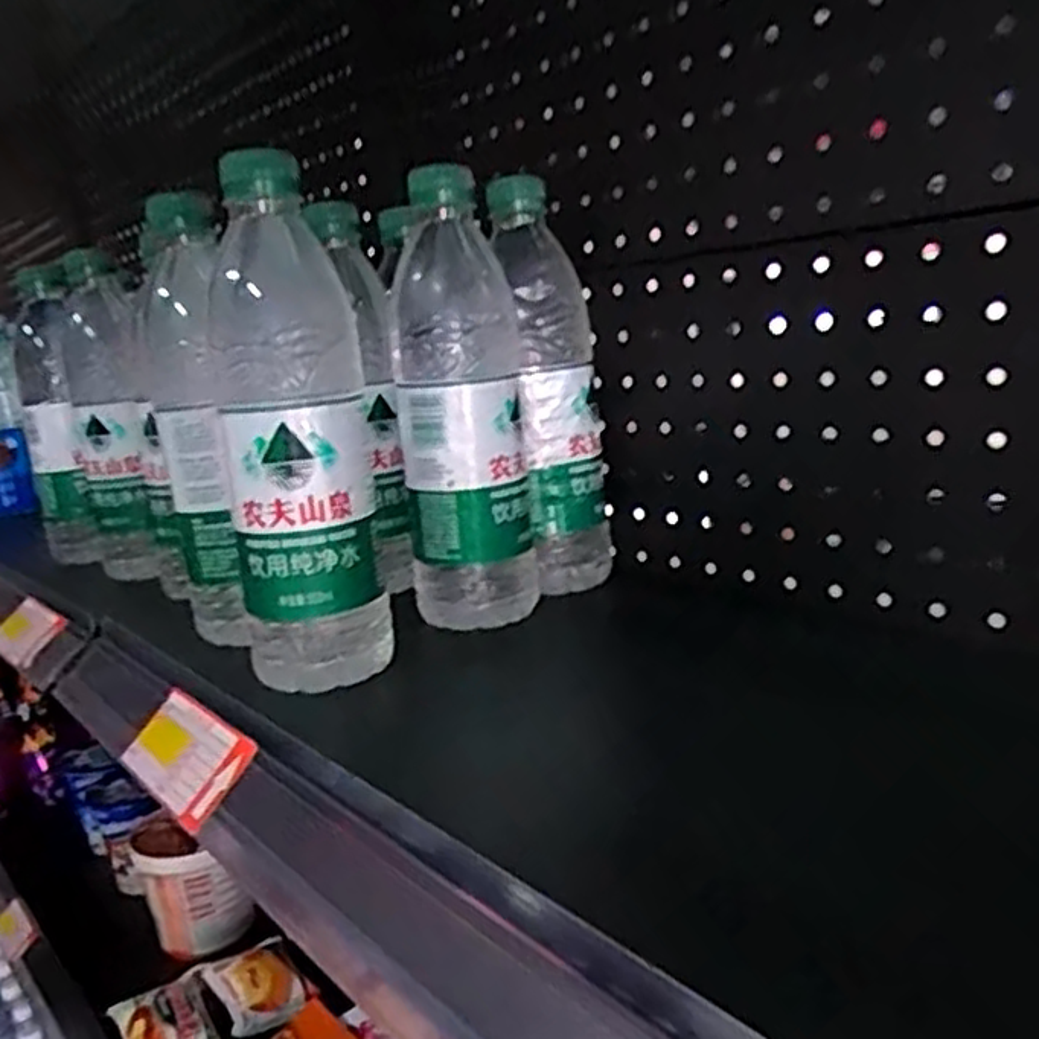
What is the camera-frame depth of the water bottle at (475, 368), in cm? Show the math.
Edge pixels: (437, 164), (484, 629)
Actual size parallel to the image plane ≈ 23.5 cm
Size in pixels = √((484 - 437)² + (629 - 164)²) = 467 px
Focal length ≈ 930 px
Depth = focal length · actual size / size in pixels = 930 · 23.5 / 467 = 46.8 cm
